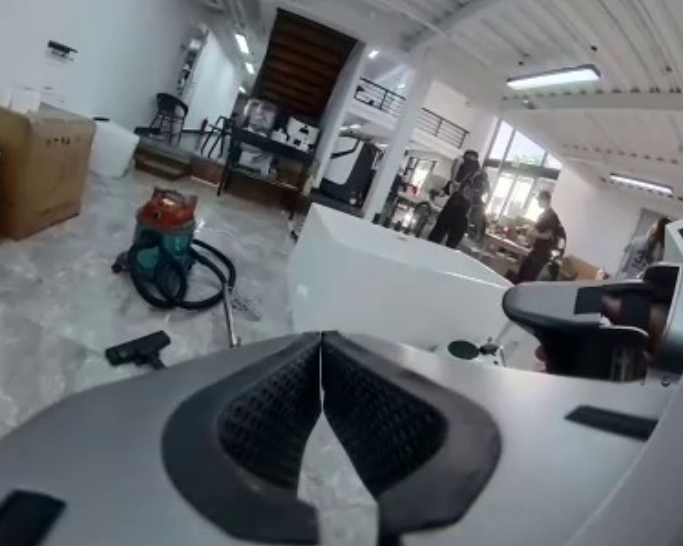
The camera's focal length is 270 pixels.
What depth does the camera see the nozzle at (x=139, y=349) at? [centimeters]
About 89.0 centimeters.
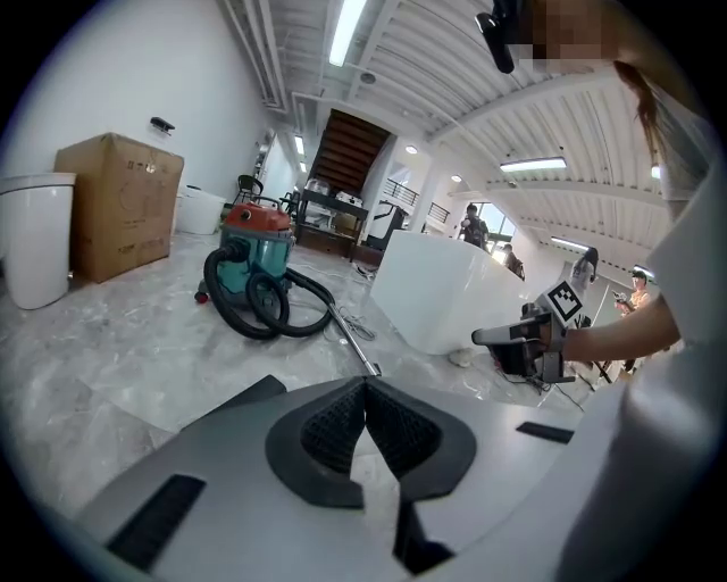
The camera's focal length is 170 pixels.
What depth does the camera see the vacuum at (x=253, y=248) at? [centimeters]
About 54.6 centimeters.
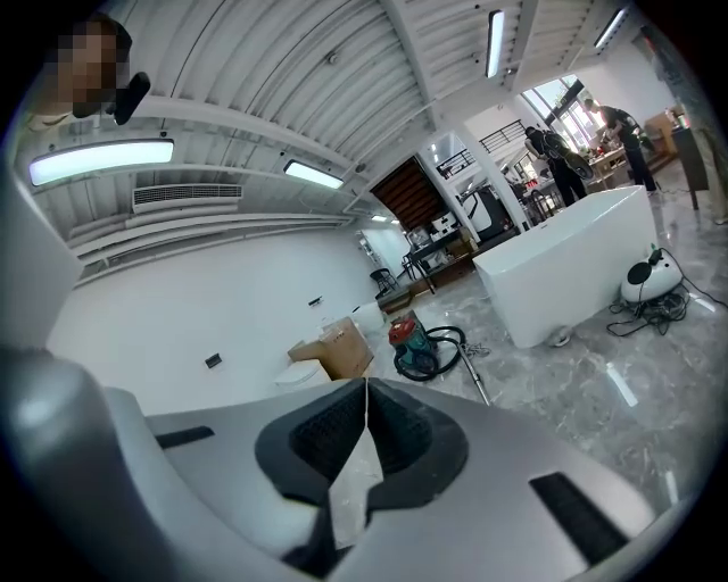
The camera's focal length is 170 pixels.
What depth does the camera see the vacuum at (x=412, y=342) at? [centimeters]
About 137.0 centimeters.
